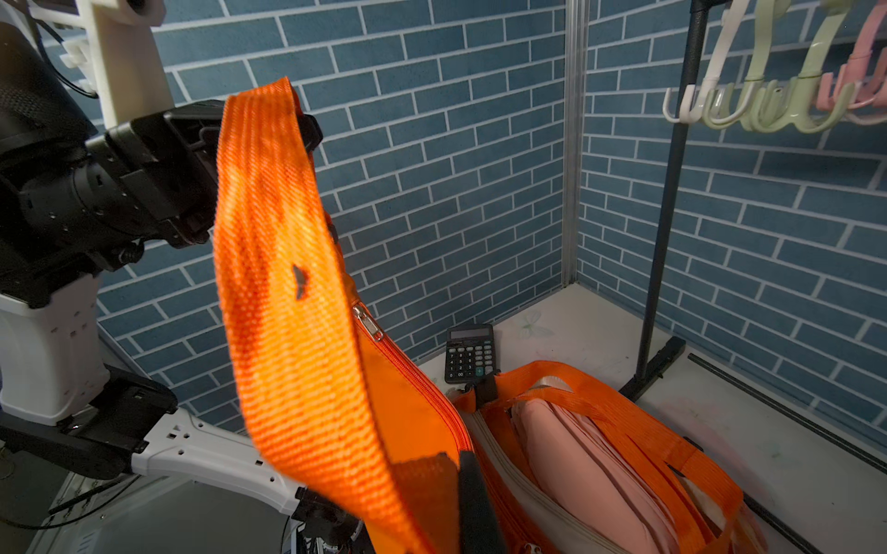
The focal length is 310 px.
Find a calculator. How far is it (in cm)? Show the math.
Pixel: (469, 339)
Edges: (446, 353), (495, 353)
Size in the image = 495 - 446 = 49 px
Real size: about 11.7 cm
Distance = focal length * real size / size in the image = 310 * 11.7 / 49 = 74.0 cm
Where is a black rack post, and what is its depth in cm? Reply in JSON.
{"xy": [651, 370], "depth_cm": 62.8}
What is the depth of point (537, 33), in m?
0.638
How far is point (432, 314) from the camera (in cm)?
80.4
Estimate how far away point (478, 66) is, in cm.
61.2
